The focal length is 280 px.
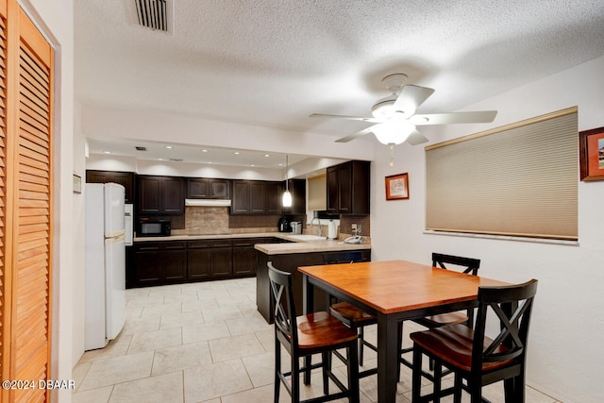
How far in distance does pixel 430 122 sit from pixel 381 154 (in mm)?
1878

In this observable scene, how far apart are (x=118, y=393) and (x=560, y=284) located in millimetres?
3449

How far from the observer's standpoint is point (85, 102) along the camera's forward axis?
2691 millimetres

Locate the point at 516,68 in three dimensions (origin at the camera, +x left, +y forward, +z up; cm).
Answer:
(-160, 209, 99)

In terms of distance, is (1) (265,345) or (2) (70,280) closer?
(2) (70,280)

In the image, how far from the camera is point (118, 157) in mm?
5062

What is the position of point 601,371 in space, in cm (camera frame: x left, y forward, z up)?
(-201, 188, -114)

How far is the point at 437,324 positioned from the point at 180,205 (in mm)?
5107

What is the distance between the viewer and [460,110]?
9.62ft

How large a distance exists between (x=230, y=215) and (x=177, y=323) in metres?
3.16

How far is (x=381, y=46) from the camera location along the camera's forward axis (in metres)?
1.78

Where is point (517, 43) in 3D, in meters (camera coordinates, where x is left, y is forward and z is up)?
(-1.37, 1.78, 1.00)

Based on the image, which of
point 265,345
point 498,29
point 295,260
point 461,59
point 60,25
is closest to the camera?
point 60,25

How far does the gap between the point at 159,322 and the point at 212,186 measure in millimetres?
3120

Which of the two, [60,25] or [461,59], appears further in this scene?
[461,59]

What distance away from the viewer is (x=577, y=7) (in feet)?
4.79

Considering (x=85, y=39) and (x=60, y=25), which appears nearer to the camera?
(x=60, y=25)

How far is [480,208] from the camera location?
8.85ft

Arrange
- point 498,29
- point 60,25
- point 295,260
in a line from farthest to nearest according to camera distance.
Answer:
point 295,260
point 498,29
point 60,25

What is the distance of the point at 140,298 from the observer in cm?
446

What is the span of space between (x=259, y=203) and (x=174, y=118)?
3503 millimetres

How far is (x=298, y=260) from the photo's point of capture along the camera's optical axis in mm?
3639

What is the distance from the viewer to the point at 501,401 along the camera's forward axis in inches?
80.9
